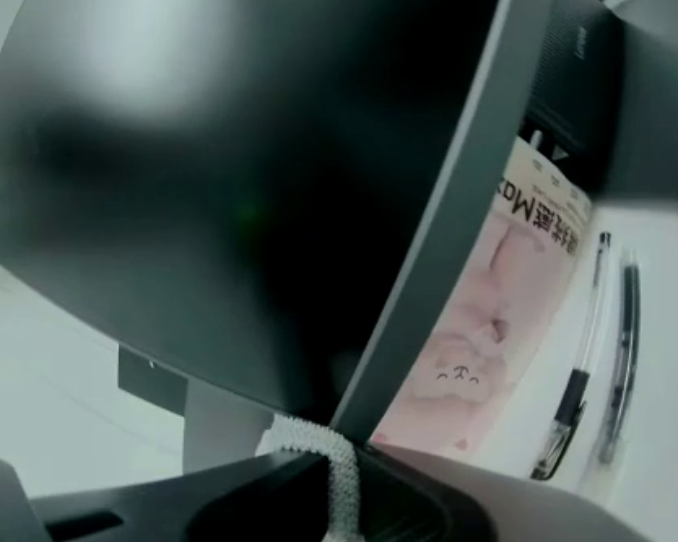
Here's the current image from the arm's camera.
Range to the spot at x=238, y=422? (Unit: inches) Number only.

8.2

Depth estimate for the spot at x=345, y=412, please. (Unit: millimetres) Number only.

91

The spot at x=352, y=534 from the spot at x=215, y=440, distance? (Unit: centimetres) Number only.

21.7

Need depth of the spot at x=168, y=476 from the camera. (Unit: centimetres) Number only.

41.3

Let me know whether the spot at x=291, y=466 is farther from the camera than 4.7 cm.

Yes

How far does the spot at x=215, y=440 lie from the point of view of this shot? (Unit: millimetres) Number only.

213

